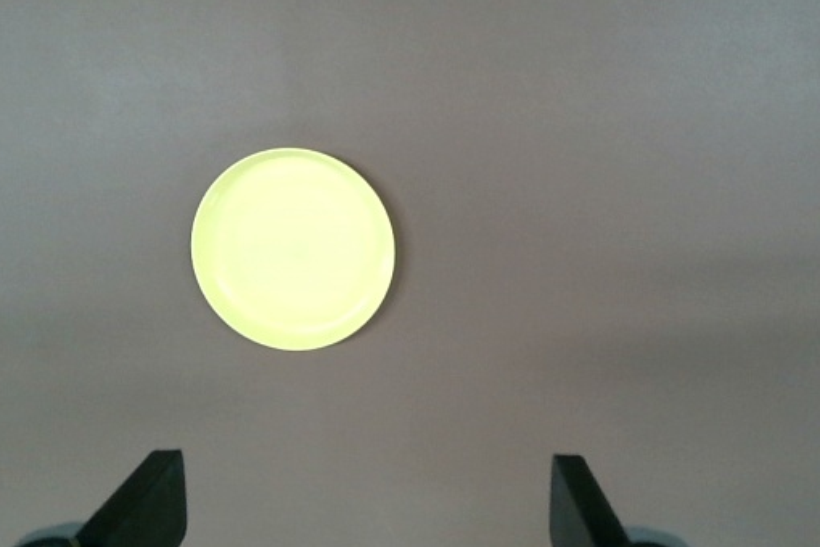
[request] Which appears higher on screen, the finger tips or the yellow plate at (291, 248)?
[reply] The yellow plate at (291, 248) is higher in the picture.
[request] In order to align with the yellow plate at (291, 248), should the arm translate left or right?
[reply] Should be left.
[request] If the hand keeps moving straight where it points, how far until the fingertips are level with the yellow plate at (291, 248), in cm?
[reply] About 40.7 centimetres, forward only.
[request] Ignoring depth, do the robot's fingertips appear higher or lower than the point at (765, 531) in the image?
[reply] The robot's fingertips are higher in the image.
